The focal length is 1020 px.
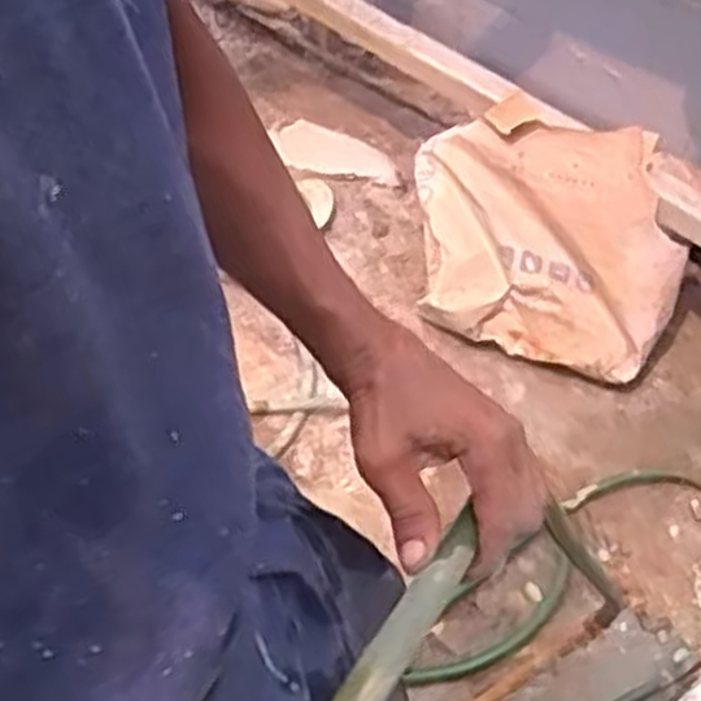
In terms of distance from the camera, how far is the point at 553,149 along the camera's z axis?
152.8 cm

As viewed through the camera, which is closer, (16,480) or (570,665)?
(16,480)

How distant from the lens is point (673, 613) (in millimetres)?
1320

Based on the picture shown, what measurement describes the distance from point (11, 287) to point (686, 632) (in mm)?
1207

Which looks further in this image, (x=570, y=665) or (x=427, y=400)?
(x=570, y=665)

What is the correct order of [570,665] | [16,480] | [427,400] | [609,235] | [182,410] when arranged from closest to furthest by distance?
[16,480], [182,410], [427,400], [570,665], [609,235]

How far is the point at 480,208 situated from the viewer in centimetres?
158.8

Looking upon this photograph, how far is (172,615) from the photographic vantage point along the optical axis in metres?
0.330

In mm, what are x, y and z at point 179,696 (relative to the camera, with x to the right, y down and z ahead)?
(-54, 112, 333)

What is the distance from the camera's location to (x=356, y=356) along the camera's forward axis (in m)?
0.494

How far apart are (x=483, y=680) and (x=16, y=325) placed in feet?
3.697

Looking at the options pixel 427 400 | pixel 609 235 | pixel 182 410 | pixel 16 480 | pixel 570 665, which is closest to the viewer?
pixel 16 480

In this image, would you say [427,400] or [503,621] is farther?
[503,621]

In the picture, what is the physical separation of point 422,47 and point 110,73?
57.50 inches

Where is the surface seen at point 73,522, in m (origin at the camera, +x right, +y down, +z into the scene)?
(-0.077, 0.049, 0.297)

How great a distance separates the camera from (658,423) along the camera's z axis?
4.915 feet

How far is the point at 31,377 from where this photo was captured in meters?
0.269

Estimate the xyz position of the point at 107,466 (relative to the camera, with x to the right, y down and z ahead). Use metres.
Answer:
(-0.068, 0.033, 0.299)

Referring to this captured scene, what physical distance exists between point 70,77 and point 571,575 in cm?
117.5

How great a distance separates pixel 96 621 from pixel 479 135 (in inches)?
53.92

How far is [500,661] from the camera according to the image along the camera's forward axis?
1281 mm

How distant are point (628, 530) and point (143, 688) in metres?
1.184

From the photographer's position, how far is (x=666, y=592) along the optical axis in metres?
1.342
